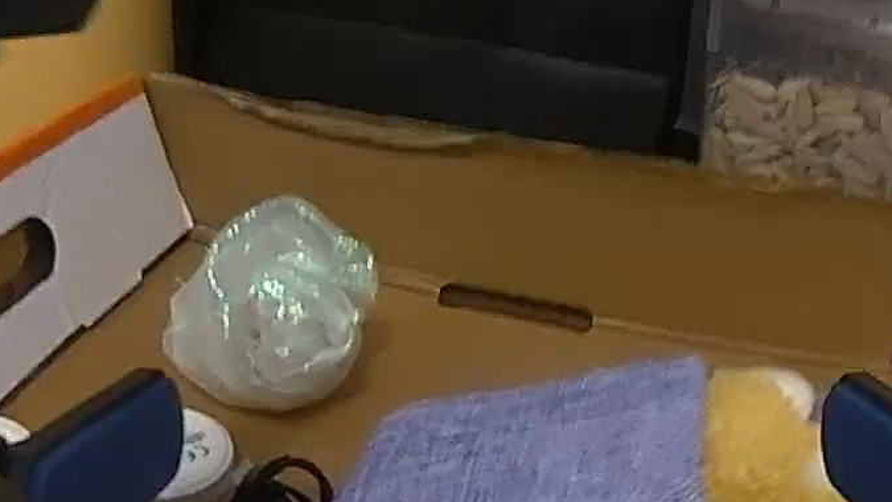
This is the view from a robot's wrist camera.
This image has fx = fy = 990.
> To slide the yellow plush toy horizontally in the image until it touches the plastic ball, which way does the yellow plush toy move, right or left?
Left
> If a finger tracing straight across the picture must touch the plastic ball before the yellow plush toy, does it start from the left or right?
Left
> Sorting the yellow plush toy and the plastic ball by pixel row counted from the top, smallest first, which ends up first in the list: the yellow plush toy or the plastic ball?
The plastic ball
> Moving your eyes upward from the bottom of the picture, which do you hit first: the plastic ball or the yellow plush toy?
The yellow plush toy
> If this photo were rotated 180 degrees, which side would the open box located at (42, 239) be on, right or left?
Right
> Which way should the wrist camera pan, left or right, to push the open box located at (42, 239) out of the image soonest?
Right
